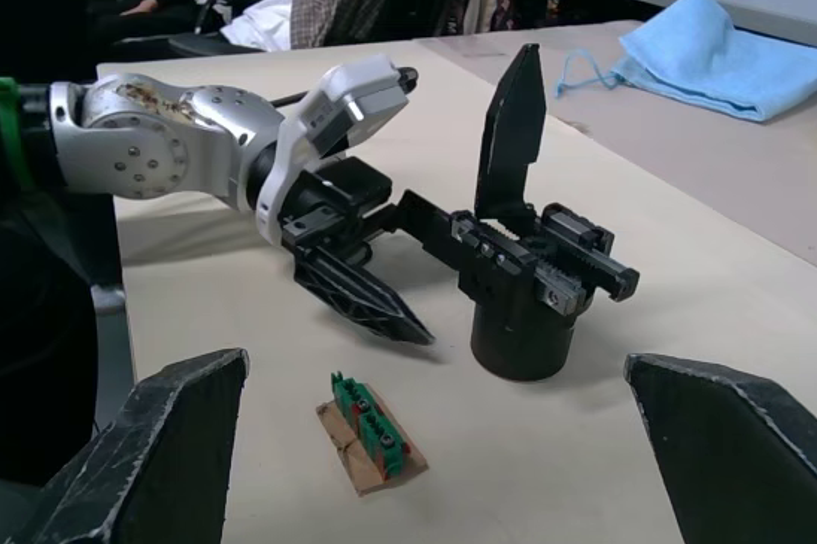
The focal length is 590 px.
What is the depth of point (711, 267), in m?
0.34
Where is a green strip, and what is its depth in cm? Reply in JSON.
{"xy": [3, 88], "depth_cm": 28.2}
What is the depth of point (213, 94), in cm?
30.8
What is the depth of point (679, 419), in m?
0.09
